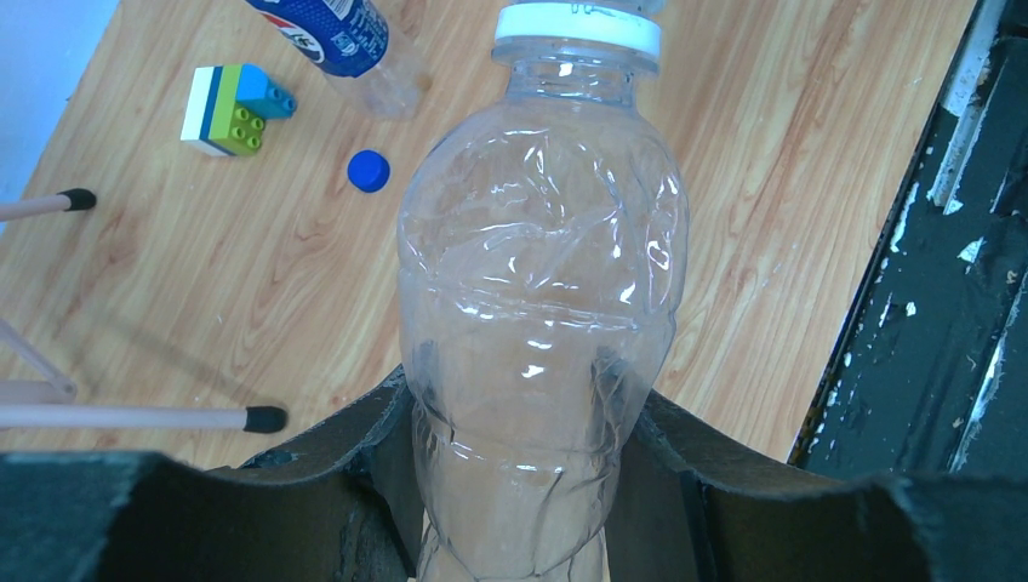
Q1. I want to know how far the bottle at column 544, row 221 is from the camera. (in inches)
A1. 3.5

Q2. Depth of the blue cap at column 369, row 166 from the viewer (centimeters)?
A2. 38.6

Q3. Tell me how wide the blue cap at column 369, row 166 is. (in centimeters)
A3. 3.2

